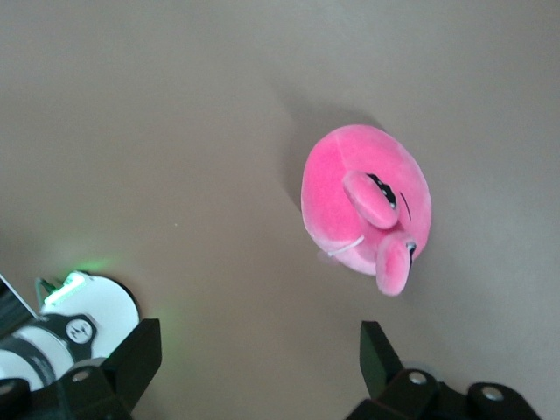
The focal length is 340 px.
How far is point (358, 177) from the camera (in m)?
0.302
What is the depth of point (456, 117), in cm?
40.8
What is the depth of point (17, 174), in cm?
59.2
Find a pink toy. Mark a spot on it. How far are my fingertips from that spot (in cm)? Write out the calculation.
Where the fingertips would meet: pixel (261, 341), depth ≈ 16.4 cm
Pink toy: pixel (366, 203), depth ≈ 29.1 cm
Forward = object depth - fingertip depth = 29.1 - 16.4 = 12.7 cm
Right of the fingertips ≈ 8.2 cm
Down from the fingertips ≈ -7.1 cm
Total distance = sqrt(forward^2 + right^2 + down^2) = sqrt(12.7^2 + 8.2^2 + (-7.1)^2) = 16.7 cm
